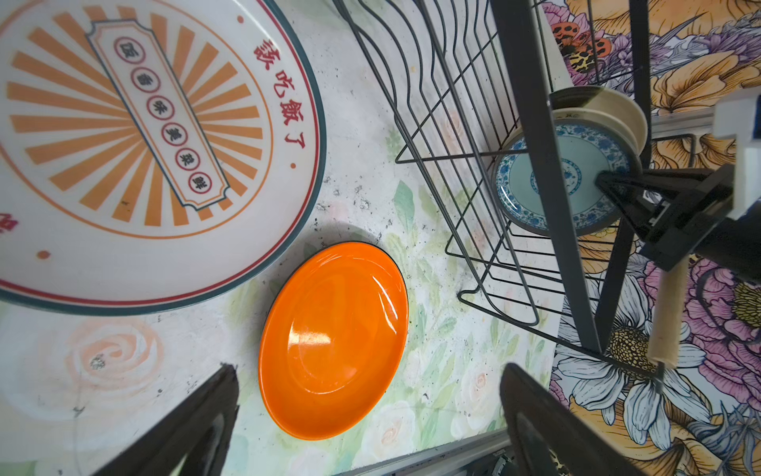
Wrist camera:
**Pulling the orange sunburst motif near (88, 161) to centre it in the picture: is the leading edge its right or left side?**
right

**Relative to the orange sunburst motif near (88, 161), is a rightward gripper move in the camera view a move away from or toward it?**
away from

